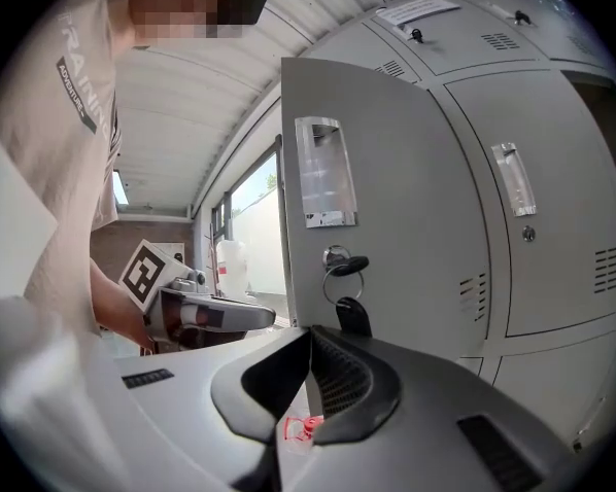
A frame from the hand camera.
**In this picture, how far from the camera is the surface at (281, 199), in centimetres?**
Around 150.2cm

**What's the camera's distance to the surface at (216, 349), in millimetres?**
Around 67mm

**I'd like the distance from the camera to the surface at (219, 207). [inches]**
Around 126.9in

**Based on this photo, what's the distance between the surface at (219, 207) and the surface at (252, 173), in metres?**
Around 1.539m

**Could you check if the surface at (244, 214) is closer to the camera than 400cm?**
Yes

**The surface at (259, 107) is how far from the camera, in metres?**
Around 1.298m

